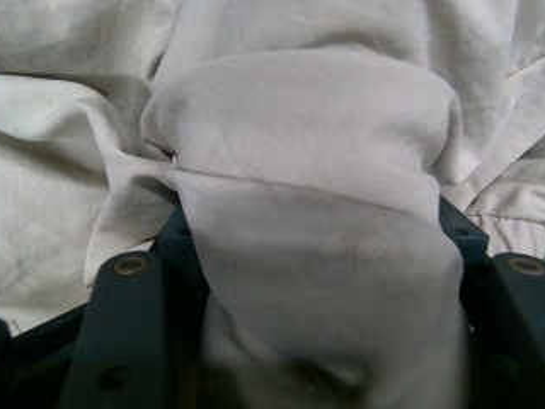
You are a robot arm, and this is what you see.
From the viewpoint of this shot, is the beige garment at (298, 109) under 6.7 inches away? Yes.
Find the depth of point (223, 140). Looks like 3.2 inches.
Tell me how far into the scene point (482, 367) sits, measured from the camera. The depth is 2.7 inches.
What's the z-distance of point (278, 191) from the camera? Depth: 2.9 inches.
Is point (169, 345) in excess of 4.1 inches from the lens? No.
Checking: how far is the beige garment at (298, 109) from point (278, 191)? I'd say 0.7 inches.
Point (223, 348) — depth? 2.7 inches or so.
